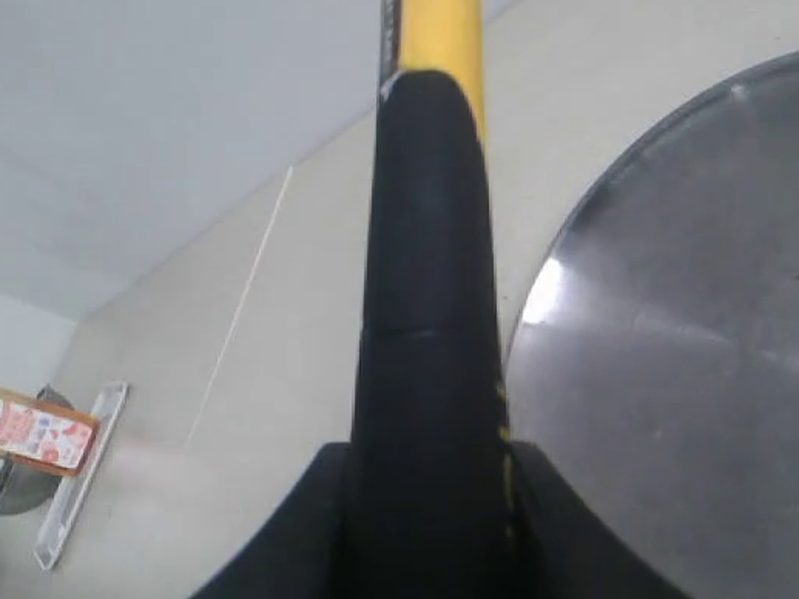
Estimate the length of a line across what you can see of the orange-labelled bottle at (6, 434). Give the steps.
Real size ≈ 9.2 cm
Opposite edges: (0, 458), (19, 394)
Size in the image = √((19 - 0)² + (458 - 394)²) = 67 px
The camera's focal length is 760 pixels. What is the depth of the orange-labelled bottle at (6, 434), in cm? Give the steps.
Depth = focal length × real size / size in the image = 760 × 9.2 / 67 = 104.4 cm
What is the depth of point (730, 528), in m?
0.220
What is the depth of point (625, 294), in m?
0.297
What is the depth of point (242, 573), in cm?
8.0
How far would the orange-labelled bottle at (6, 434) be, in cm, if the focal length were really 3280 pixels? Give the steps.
Depth = focal length × real size / size in the image = 3280 × 9.2 / 67 = 450.4 cm
